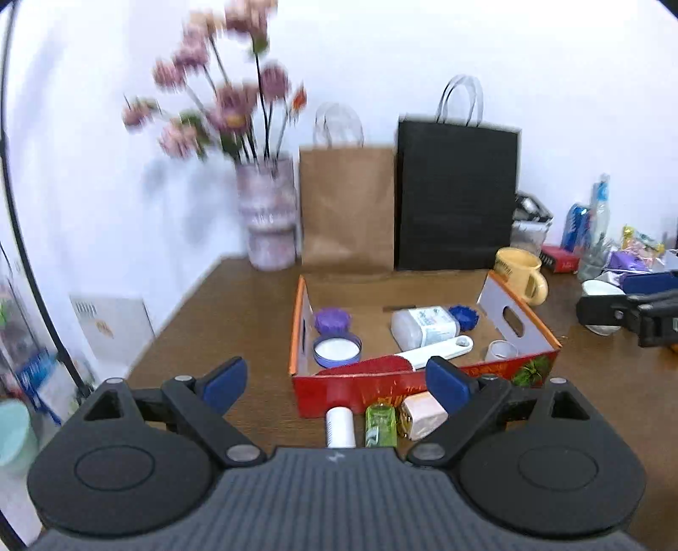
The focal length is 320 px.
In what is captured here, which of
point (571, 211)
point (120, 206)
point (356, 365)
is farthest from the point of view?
point (120, 206)

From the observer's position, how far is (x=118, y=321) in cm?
93.5

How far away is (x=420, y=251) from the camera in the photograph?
643 mm

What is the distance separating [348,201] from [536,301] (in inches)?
16.65

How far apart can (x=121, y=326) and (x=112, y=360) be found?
23.3 cm

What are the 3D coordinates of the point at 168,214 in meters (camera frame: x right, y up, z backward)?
(-0.453, 0.183, -0.752)

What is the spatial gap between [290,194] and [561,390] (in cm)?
61.7

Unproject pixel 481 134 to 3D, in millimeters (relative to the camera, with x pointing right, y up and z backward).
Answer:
(281, 289, -524)

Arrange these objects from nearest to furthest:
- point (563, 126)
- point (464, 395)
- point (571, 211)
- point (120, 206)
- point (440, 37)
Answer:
point (464, 395), point (440, 37), point (563, 126), point (571, 211), point (120, 206)

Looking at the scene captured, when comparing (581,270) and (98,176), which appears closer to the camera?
(581,270)

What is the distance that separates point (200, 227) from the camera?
30.12 inches

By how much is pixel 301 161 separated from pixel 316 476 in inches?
26.39

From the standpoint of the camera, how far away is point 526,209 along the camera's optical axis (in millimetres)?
598

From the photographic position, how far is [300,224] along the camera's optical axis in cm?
73.4

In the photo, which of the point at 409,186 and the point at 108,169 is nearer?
the point at 409,186

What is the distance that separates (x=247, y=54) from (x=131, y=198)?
19.73 inches

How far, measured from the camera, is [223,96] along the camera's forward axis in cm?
42.8

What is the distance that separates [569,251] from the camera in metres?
0.677

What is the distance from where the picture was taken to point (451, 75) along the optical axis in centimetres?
55.8

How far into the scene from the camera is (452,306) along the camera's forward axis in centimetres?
53.0

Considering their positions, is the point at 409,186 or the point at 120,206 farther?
the point at 120,206

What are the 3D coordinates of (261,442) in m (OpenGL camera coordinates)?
(-0.081, -0.171, -0.303)

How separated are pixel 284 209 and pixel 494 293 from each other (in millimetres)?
430
